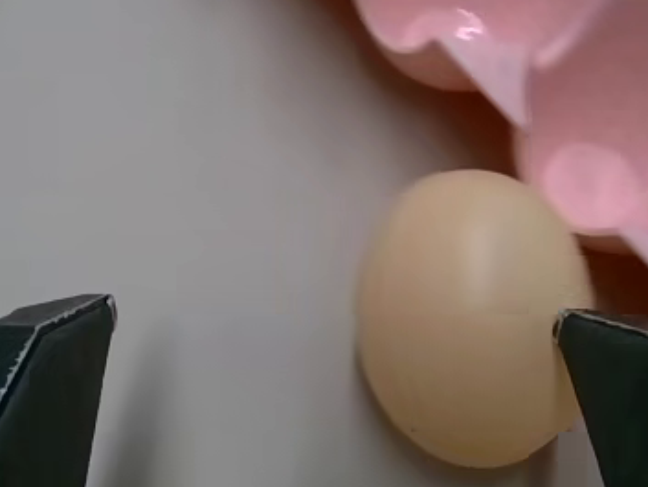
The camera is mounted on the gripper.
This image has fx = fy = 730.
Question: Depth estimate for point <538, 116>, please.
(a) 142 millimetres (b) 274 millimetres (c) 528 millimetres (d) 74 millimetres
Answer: a

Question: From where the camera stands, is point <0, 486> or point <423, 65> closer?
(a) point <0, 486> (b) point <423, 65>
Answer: a

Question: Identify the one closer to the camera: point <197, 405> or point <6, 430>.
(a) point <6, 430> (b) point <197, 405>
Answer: a

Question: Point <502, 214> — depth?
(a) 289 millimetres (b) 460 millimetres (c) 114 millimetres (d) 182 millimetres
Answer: c

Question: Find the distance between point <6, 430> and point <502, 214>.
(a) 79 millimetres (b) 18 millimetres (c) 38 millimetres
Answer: a

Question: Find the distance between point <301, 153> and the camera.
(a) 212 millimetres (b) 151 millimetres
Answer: b

